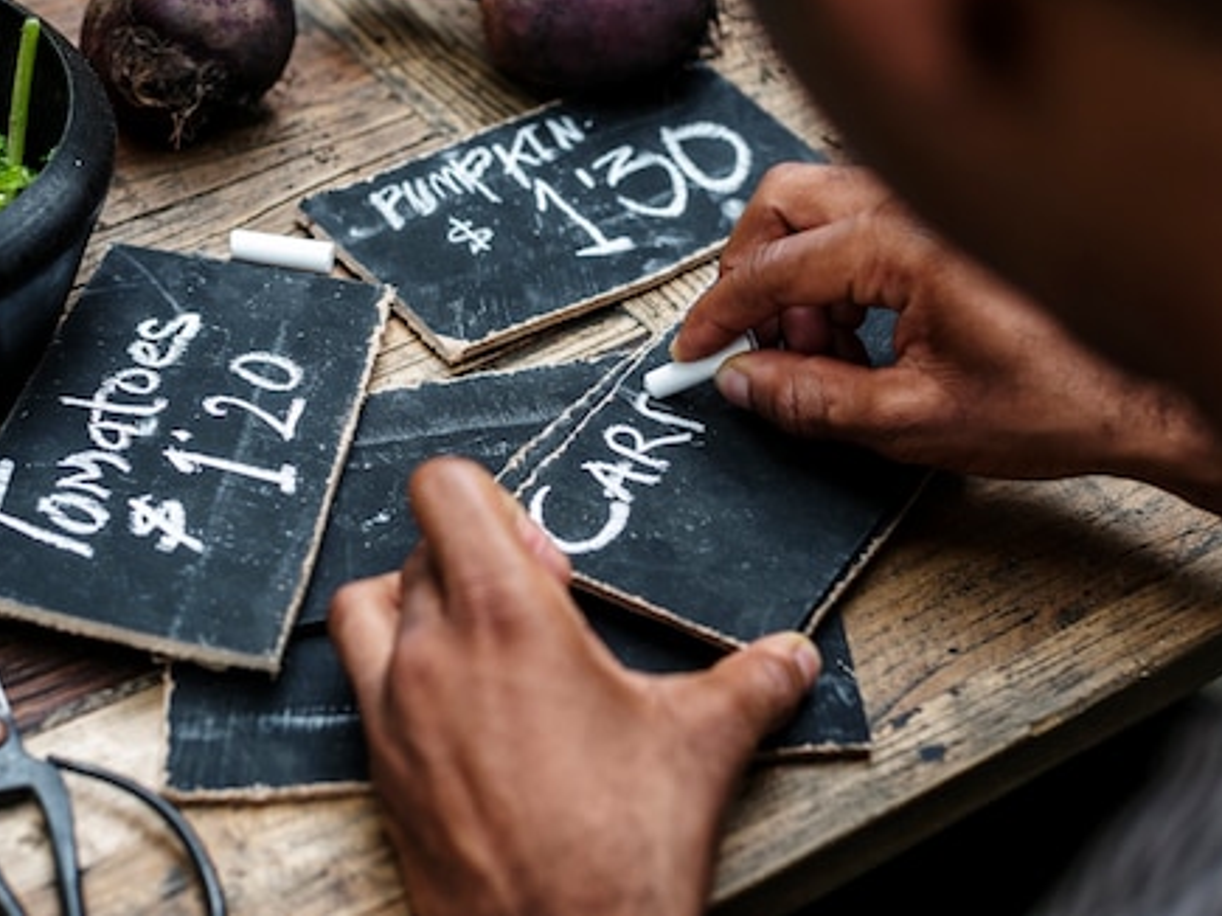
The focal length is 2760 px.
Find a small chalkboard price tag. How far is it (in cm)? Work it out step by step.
Position in the image: (375, 540)
Edge pixels: (167, 675), (835, 619)
Size in pixels = sqrt((835 - 167)^2 + (675 - 619)^2) = 670 px
Actual size: about 19.6 cm
Depth = focal length * actual size / size in pixels = 2760 * 19.6 / 670 = 80.7 cm
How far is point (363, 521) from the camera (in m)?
0.84
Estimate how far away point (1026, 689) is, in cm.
81.5
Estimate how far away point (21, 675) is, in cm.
80.6
